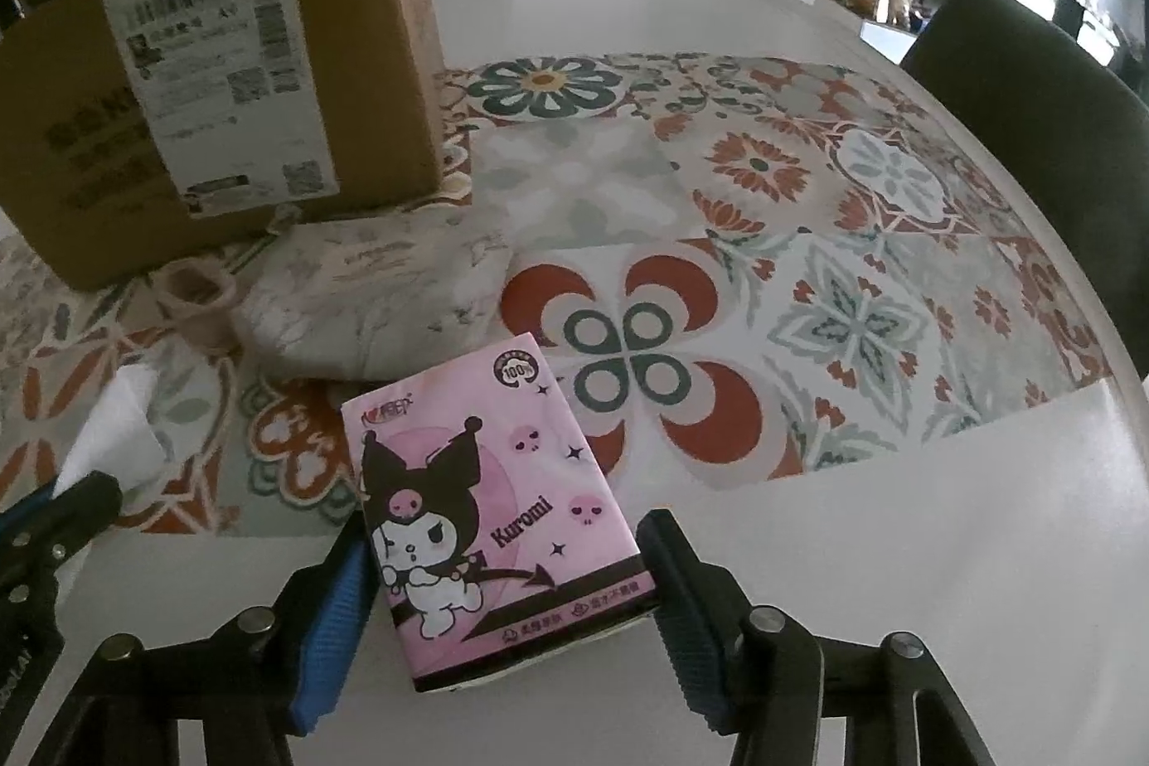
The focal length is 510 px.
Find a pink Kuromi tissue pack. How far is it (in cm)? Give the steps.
Position in the image: (503, 545)
Endpoints: (374, 555), (598, 468)
Apparent size = sqrt((598 - 374)^2 + (555 - 468)^2) = 240 px
Actual size ≈ 5.0 cm
Depth = focal length * actual size / apparent size = 510 * 5.0 / 240 = 10.6 cm
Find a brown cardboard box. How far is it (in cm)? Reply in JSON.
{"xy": [112, 215], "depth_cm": 17.8}
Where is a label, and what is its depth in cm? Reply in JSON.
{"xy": [200, 6], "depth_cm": 11.4}
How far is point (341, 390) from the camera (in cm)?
16.3
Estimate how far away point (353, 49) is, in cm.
14.4
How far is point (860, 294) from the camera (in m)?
0.163
